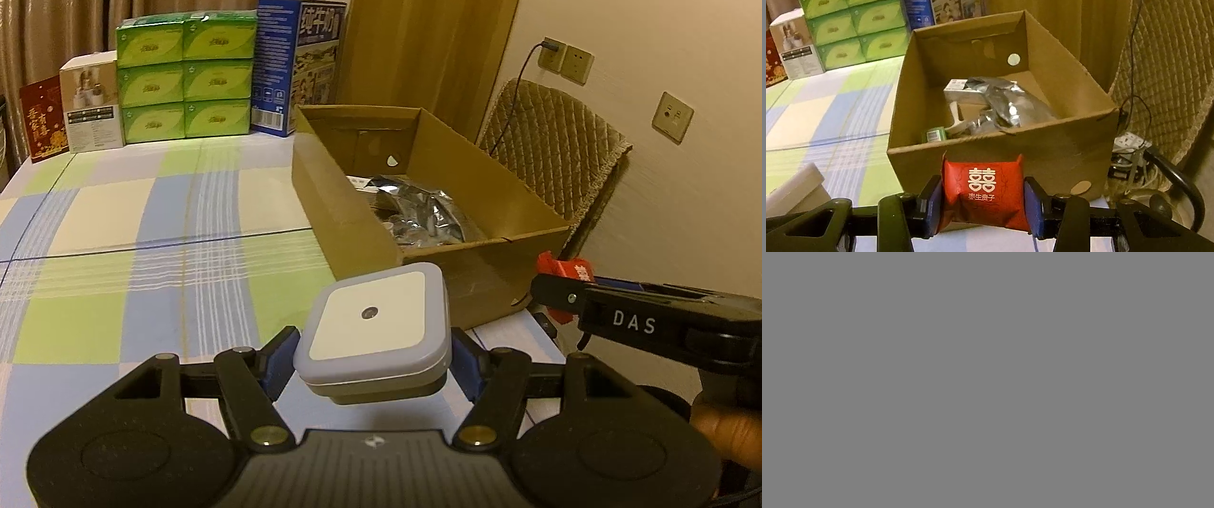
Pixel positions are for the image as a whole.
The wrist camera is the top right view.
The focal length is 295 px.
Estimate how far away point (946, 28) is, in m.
0.517
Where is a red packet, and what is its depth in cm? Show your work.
Pixel: (983, 195)
Edges: (985, 225), (986, 162)
Apparent span = √((986 - 985)² + (225 - 162)²) = 63 px
Physical span ≈ 3.0 cm
Distance = focal length × physical span / apparent span = 295 × 3.0 / 63 = 14.0 cm
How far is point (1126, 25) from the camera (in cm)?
93.5
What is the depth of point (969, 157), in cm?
25.4
